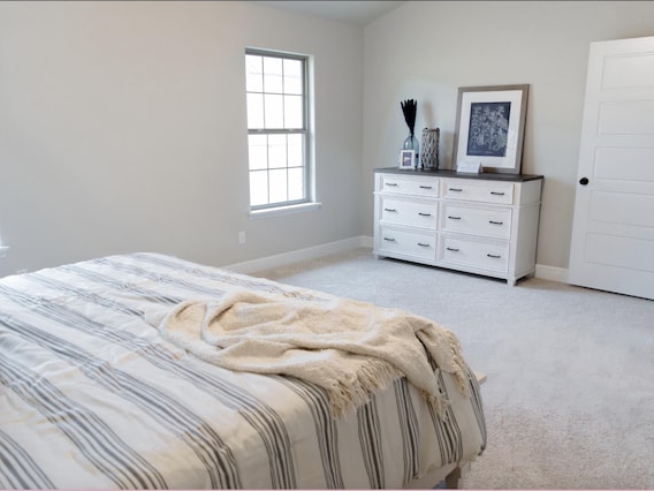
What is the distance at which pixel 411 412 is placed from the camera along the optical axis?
5.18 feet

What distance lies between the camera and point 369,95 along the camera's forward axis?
5548mm

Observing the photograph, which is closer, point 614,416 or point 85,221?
point 614,416

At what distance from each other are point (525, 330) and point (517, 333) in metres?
0.09

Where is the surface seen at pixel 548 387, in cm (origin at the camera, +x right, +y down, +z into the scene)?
(103, 66, 262)

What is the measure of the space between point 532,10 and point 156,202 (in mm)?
3250

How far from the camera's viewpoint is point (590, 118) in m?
4.06

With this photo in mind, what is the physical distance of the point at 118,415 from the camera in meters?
1.23

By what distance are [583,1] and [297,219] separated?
2.86 meters

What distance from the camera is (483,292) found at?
13.8ft

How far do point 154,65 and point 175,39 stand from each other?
0.85 feet

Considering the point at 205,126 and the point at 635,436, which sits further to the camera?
the point at 205,126

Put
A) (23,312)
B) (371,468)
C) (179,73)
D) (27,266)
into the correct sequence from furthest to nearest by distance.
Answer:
(179,73), (27,266), (23,312), (371,468)

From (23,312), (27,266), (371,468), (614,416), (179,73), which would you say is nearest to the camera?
(371,468)

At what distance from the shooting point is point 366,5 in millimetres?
4969

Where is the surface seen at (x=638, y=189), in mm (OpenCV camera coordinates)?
(2061, -370, 3719)

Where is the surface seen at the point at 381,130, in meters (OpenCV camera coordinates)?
(0.54, -1.13, 5.51)

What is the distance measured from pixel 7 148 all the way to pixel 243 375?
263 centimetres

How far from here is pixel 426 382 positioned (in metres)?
1.59

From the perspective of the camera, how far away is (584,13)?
415 centimetres

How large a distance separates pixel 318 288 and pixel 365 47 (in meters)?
2.60

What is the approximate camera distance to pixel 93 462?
1065mm

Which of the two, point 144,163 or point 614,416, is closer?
point 614,416
